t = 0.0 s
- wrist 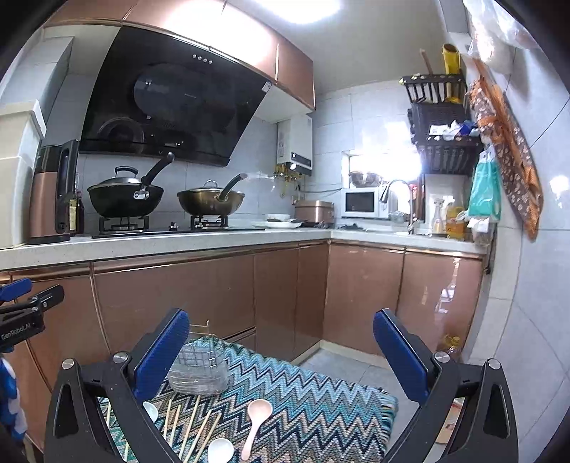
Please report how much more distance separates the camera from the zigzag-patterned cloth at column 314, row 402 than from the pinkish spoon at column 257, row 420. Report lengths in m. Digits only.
0.064

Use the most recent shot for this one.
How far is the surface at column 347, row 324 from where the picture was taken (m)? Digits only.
1.231

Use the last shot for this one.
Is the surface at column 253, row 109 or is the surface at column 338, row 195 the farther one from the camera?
surface at column 338, row 195

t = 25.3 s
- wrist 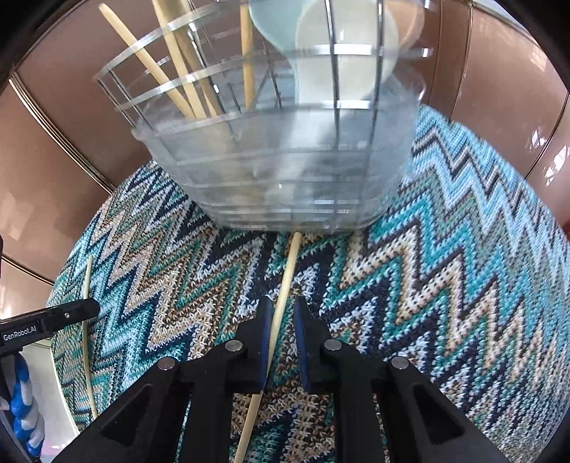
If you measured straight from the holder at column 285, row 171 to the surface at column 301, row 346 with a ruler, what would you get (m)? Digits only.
0.075

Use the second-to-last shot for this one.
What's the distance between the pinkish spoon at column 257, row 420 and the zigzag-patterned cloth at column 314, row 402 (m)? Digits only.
0.137

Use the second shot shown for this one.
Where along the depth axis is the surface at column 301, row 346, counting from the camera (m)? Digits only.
0.088

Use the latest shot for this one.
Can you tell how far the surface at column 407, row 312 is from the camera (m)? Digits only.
0.116

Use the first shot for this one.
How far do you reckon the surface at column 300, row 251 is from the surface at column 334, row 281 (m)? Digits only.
0.361

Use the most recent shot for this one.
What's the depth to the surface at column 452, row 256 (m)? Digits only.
0.123

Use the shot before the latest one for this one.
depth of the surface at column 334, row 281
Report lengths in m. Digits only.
1.274

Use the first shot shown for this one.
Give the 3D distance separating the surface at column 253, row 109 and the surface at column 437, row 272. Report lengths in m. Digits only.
1.304

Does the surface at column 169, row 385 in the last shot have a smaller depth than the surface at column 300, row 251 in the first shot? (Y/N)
Y

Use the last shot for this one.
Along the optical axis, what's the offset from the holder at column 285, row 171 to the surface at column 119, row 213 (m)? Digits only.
0.110

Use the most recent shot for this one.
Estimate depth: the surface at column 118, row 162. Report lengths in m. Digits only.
0.213

